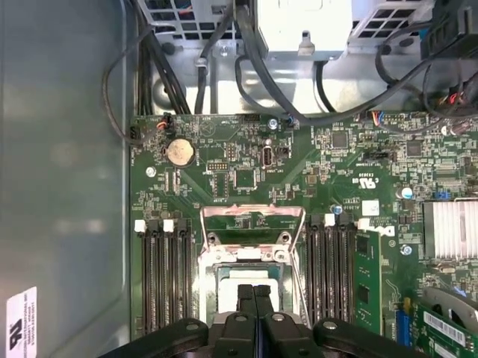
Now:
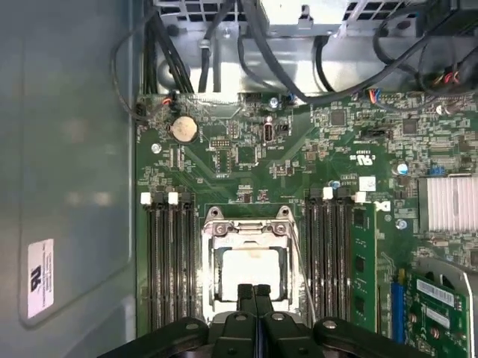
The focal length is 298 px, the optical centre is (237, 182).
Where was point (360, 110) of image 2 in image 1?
[362, 131]
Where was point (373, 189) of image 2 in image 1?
[377, 213]
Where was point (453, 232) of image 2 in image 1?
[460, 258]
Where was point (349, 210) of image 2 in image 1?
[352, 237]
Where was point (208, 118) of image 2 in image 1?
[204, 140]
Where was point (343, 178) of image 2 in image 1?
[345, 202]
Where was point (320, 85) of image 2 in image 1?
[320, 104]
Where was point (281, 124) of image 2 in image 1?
[280, 147]
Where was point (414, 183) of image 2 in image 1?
[419, 207]
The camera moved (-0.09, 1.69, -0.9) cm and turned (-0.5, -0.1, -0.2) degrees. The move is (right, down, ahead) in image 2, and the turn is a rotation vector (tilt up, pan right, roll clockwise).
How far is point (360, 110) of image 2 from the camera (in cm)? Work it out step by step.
In image 1: (362, 131)
Lens distortion: small
Without the rotation = (362, 131) rotated by (0.5, 0.1, 0.2) degrees = (363, 129)
Shift in y = 129 - 110 = 19 px
Pixels from centre = 129 - 182 = -53 px
Depth = (focal length * move down - pixels from centre * move ahead) / shift = (298 * 1.69 - (-53) * (-0.9)) / 19 = (503.62 - 47.7) / 19 = 455.92 / 19 = 24.0 cm
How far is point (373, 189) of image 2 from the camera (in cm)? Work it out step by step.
In image 1: (377, 213)
Lens distortion: small
Without the rotation = (377, 213) rotated by (0.5, 0.1, 0.2) degrees = (377, 211)
Shift in y = 211 - 189 = 22 px
Pixels from centre = 211 - 182 = 29 px
Depth = (focal length * move down - pixels from centre * move ahead) / shift = (298 * 1.69 - 29 * (-0.9)) / 22 = (503.62 - (-26.1)) / 22 = 529.72 / 22 = 24.1 cm
